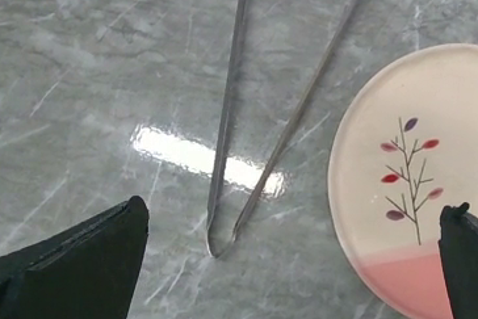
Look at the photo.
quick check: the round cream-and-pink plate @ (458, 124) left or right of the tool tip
Right.
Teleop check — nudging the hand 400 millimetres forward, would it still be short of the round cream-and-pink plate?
No.
